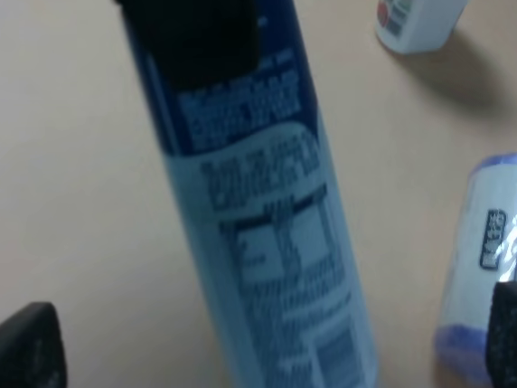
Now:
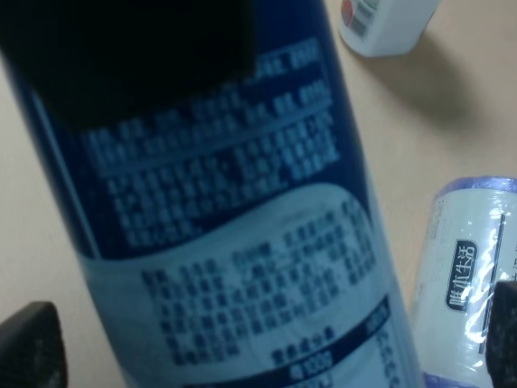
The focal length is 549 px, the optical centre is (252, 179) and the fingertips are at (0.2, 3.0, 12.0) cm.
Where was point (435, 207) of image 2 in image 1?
[469, 184]
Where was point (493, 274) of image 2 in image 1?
out of view
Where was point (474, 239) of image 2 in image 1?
[504, 208]
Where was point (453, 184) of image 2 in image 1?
[483, 162]
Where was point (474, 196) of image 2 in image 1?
[502, 171]
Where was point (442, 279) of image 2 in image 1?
[475, 244]
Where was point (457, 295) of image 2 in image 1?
[489, 257]
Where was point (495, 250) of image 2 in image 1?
out of view
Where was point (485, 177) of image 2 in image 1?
[513, 154]
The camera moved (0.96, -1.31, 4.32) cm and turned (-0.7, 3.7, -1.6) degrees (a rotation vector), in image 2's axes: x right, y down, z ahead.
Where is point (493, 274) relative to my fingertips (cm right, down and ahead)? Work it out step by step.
Same point in image 1: out of view, so can't triangulate
Estimated depth ~ 25.5 cm
Right of the camera ~ 11.0 cm
Down from the camera ~ 4.4 cm
From the fingertips = (right, down, depth) - fingertips = (11.0, 4.4, 25.5) - (0.2, 3.0, 12.0) = (10.8, 1.4, 13.5) cm
If I closed now, would that point be between the fingertips? no
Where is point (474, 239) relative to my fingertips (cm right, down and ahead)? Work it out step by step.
Same point in image 1: (504, 208)
Lens distortion: small
With the camera's turn undone = (504, 208) rotated by (0.7, -3.7, 1.6) degrees = (461, 207)
Parallax in y = 207 - 239 = -32 px
Pixels from centre = 207 - 179 = 28 px
Depth = (focal length * move down - pixels from centre * move ahead) / parallax = (549 * (-1.31) - 28 * 4.32) / (-32) = (-719.19 - 120.96) / (-32) = -840.15 / (-32) = 26.3 cm
Right of the camera = (x - centre x) * depth / focal length = (474 - 252) * 26.3 / 549 = 10.6 cm
Down from the camera = (y - centre y) * depth / focal length = (239 - 179) * 26.3 / 549 = 2.9 cm
From the fingertips = (right, down, depth) - fingertips = (10.6, 2.9, 26.3) - (0.2, 3.0, 12.0) = (10.4, -0.1, 14.3) cm
If I closed now, would that point be between the fingertips? no
